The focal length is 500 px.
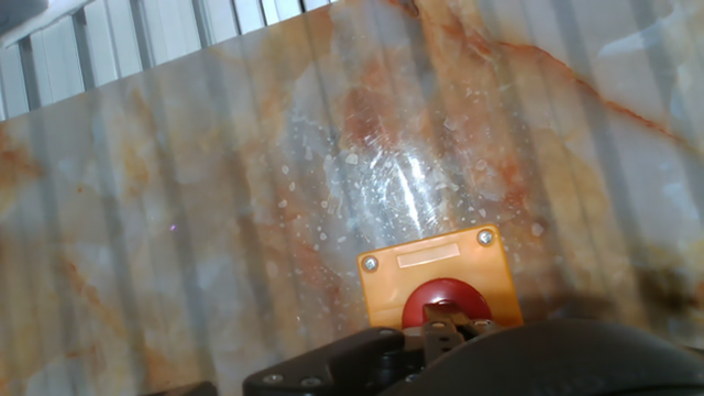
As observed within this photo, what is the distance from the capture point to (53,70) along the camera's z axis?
0.36 metres

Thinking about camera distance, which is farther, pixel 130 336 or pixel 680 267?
pixel 130 336

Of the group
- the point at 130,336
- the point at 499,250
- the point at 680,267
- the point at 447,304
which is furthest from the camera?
the point at 130,336

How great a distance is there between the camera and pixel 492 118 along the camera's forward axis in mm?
312

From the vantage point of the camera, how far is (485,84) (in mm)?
314

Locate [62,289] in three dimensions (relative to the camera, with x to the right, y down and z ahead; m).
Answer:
(-0.202, 0.061, 0.340)

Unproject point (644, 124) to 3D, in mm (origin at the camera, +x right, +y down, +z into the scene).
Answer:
(171, -45, 300)

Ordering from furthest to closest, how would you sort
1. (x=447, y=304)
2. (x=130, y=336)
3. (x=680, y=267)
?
(x=130, y=336), (x=680, y=267), (x=447, y=304)

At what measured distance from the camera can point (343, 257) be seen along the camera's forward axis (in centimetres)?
31.6

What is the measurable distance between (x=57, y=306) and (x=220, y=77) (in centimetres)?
19.0

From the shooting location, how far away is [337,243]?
31.8cm

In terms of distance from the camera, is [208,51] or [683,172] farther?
[208,51]

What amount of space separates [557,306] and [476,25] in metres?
0.18

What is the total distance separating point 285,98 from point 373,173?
0.256 feet

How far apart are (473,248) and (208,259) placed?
0.18m

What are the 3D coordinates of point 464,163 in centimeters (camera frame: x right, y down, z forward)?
(6.6, -2.3, 31.1)

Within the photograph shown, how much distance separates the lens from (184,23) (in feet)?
1.14

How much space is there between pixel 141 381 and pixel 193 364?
0.04 meters

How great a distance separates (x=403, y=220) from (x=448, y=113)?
74mm

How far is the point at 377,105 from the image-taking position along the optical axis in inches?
12.69

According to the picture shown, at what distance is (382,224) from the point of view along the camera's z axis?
31.5 centimetres

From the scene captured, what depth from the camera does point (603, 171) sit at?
30.0 cm

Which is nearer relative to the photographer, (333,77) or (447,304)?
(447,304)
